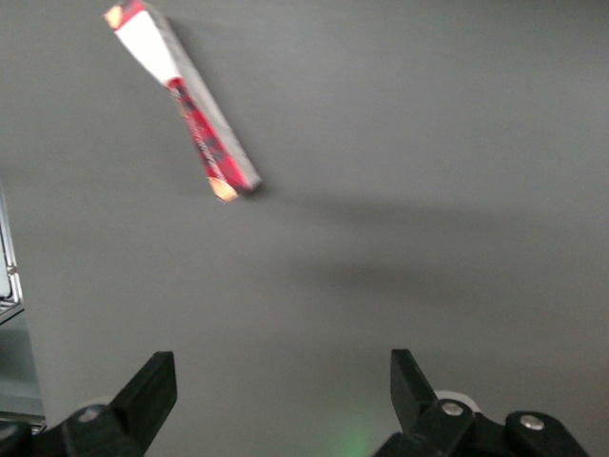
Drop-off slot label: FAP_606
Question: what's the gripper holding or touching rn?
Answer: Nothing, the jaws are open and empty.

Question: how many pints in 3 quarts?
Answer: 6 pints

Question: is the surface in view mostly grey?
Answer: Yes, it's mostly a plain grey surface.

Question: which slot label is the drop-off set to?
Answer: The drop-off slot label is FAP_606.

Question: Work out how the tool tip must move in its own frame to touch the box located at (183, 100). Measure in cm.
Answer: Left by 12.3 cm, then up by 15.6 cm, then forward by 27.1 cm.

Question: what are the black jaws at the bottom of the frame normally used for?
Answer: They're used for gripping and picking up objects.

